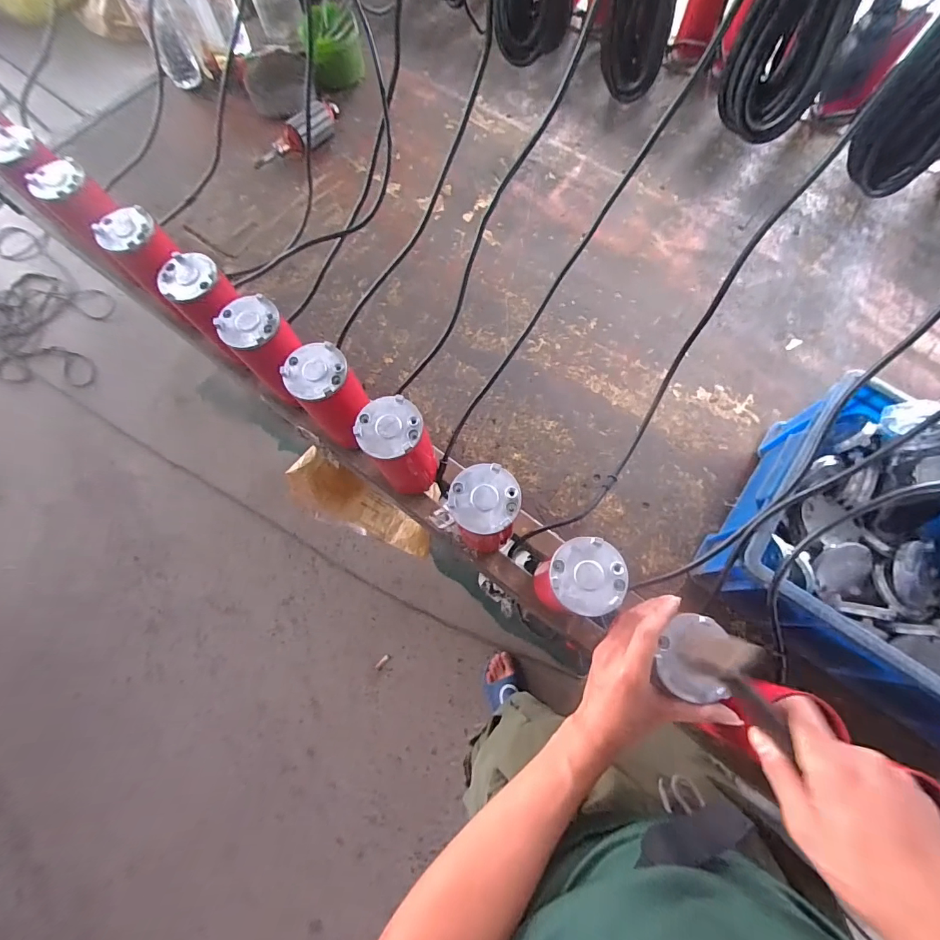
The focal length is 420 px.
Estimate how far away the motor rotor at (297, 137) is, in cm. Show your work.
Edge pixels: (254, 168), (339, 107)
Real size: about 20.7 cm
Apparent size = sqrt((339 - 254)^2 + (168 - 107)^2) = 105 px
Depth = focal length * real size / apparent size = 420 * 20.7 / 105 = 82.8 cm
